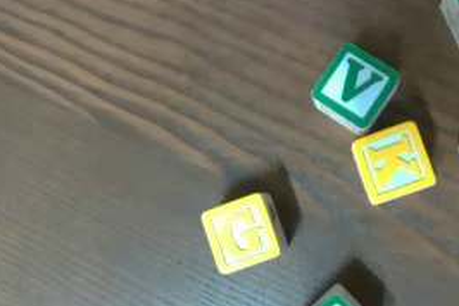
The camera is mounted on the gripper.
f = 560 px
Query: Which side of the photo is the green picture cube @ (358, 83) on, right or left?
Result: right
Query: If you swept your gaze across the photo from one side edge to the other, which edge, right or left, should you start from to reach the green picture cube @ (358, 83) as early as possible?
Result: right
